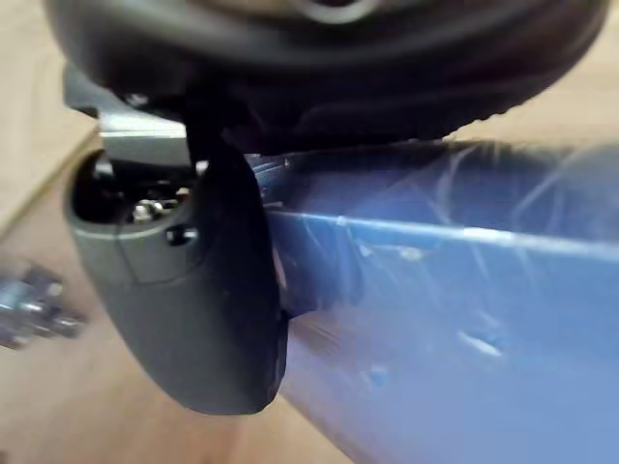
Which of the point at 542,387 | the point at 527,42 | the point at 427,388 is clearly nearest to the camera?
the point at 527,42

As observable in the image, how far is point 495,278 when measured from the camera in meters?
0.06

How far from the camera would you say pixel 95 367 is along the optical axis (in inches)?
7.74

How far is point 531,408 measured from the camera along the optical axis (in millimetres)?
72

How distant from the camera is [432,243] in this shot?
0.201 ft

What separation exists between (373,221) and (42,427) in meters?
0.25

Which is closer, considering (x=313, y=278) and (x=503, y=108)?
(x=503, y=108)

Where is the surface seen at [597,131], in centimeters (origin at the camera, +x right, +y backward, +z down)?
(22.6, -23.1, -8.3)

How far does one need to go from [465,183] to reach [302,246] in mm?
43

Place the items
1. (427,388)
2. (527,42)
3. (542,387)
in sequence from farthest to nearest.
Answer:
1. (427,388)
2. (542,387)
3. (527,42)

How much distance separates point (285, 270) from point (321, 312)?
1.9cm

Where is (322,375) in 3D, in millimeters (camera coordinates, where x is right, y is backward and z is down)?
(3, -123, 60)

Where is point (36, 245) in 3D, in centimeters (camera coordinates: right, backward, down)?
(-18.5, -19.0, 0.7)

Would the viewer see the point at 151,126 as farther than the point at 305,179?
No

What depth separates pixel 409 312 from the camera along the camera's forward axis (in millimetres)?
73

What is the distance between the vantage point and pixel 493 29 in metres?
0.04

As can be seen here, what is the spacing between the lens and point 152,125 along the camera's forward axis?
52 mm

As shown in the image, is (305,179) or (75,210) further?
(305,179)

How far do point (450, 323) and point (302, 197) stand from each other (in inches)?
1.91

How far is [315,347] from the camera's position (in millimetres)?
110

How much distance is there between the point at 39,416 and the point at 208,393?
7.28 inches

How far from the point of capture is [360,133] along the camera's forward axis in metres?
0.07

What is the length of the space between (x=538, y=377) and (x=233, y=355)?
0.07 m
